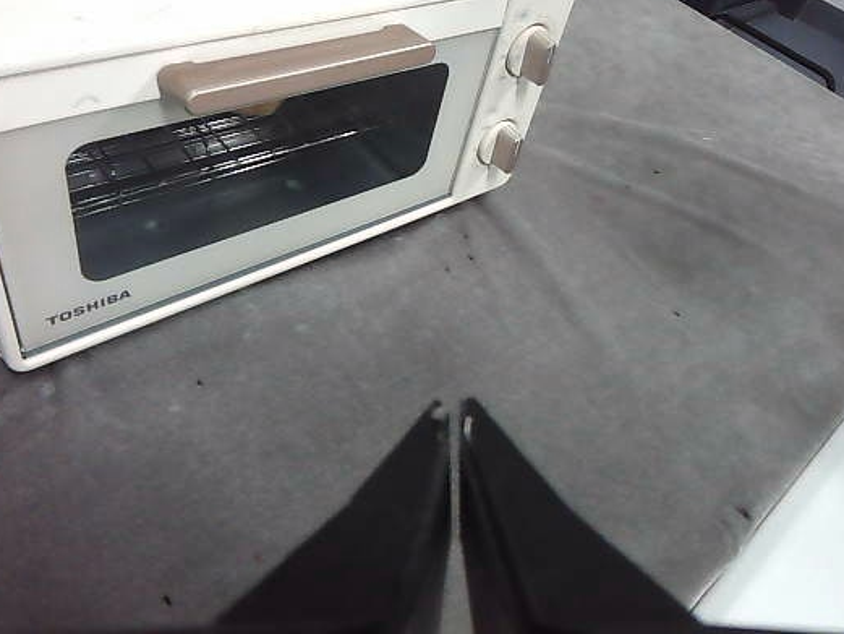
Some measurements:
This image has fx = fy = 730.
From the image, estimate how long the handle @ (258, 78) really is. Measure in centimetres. 13.5cm
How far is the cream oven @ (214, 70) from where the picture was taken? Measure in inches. 12.6in
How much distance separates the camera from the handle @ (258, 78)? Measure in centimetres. 32.1cm
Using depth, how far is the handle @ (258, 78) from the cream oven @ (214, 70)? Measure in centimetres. 1.9cm
